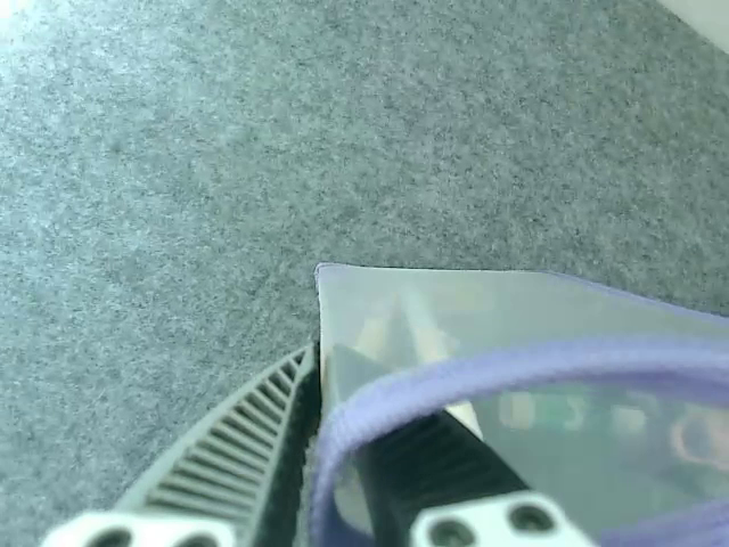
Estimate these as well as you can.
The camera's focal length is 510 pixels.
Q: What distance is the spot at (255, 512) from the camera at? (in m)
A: roughly 0.081 m
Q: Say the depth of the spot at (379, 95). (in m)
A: roughly 0.312 m
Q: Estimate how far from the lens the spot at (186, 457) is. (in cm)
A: roughly 9.5 cm
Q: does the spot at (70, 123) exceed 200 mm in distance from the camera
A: yep
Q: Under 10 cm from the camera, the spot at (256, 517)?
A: yep
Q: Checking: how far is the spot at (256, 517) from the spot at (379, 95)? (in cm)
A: roughly 27.6 cm
